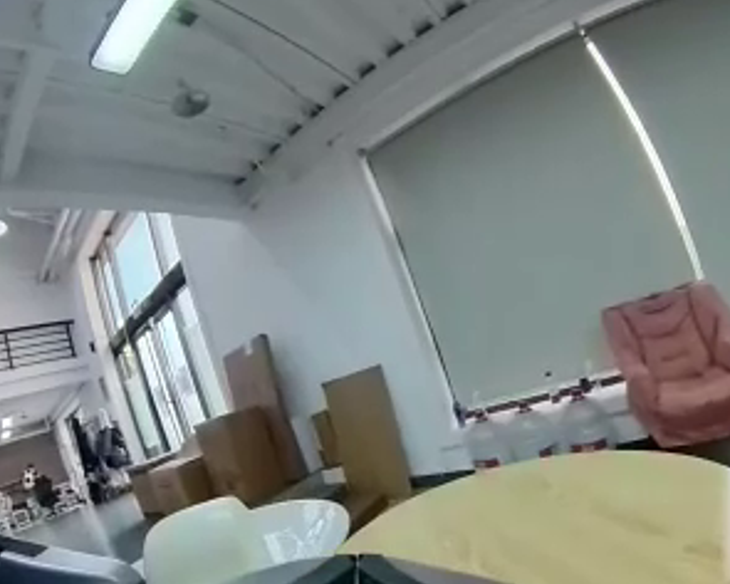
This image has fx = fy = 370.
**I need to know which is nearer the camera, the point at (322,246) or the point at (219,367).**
the point at (322,246)

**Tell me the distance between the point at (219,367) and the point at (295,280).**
1.33 metres

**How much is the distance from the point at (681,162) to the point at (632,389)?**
1.27 metres

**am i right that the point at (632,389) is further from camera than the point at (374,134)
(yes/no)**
no

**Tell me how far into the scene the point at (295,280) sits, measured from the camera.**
2.98 metres

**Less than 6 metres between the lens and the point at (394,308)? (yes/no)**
yes

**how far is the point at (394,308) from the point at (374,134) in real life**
1.25 metres

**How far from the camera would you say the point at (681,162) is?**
1.67 metres

